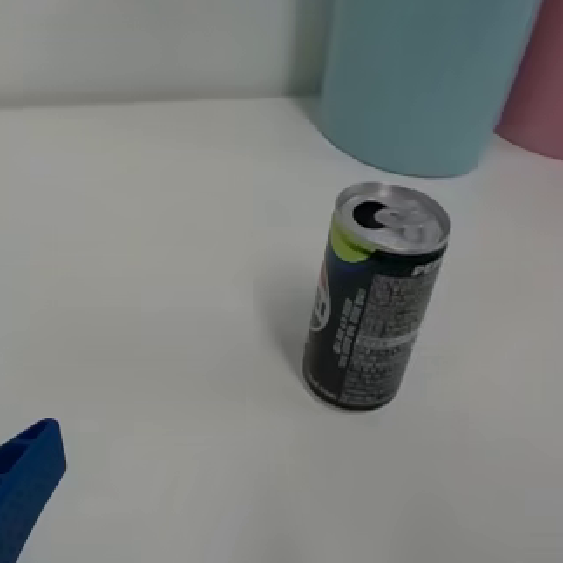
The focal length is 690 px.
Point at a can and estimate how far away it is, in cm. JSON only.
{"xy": [380, 265], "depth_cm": 28.5}
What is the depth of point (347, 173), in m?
0.535
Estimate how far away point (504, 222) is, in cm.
51.2
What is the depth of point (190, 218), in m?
0.454
